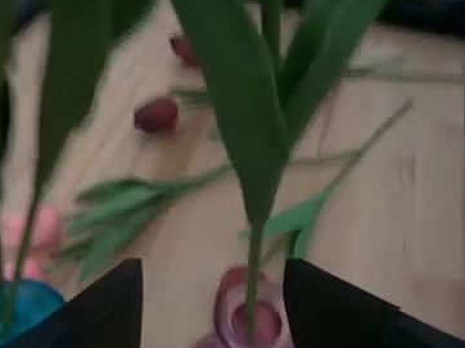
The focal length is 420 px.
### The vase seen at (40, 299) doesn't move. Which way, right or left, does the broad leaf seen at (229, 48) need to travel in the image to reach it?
left

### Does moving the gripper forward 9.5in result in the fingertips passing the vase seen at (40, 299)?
Yes.

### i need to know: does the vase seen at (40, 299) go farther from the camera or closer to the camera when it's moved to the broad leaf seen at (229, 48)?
closer

